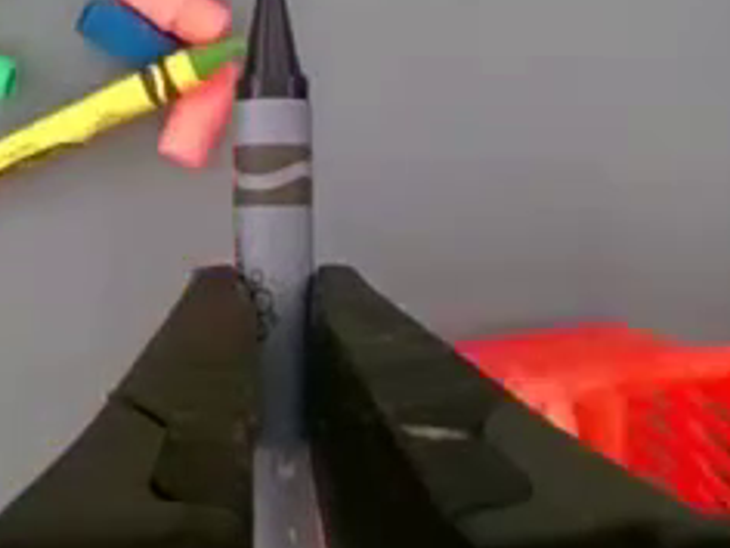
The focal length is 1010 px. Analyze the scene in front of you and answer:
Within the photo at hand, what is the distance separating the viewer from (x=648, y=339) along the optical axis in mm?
234

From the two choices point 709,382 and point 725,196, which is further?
point 725,196

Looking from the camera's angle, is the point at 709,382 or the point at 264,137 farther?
the point at 709,382

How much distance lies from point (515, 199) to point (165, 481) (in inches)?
7.04

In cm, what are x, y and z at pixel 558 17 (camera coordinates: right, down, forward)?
(4.1, -5.6, 22.4)

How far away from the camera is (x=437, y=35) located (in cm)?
22.3

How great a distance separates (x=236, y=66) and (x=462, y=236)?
0.064 m

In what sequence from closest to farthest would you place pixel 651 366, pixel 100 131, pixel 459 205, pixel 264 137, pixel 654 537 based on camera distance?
pixel 654 537
pixel 264 137
pixel 651 366
pixel 100 131
pixel 459 205

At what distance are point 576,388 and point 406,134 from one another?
0.230 feet

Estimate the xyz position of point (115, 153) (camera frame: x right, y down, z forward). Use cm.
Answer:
(-5.6, -2.7, 22.3)

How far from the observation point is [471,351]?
234mm

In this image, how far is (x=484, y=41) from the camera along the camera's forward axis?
0.735 ft

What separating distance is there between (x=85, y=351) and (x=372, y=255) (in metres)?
0.071

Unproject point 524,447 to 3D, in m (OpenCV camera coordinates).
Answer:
(0.010, 0.011, 0.072)

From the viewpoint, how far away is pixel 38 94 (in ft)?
0.711

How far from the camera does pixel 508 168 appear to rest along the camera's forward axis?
23.3 cm

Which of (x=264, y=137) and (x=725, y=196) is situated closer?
(x=264, y=137)

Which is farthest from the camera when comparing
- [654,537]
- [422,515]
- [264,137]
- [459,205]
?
[459,205]

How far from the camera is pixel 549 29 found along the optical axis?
225 millimetres

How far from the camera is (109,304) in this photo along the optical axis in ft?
0.763

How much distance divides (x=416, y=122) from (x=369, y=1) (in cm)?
2.9

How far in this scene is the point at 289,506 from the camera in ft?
0.348

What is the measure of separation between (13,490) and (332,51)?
0.131 m
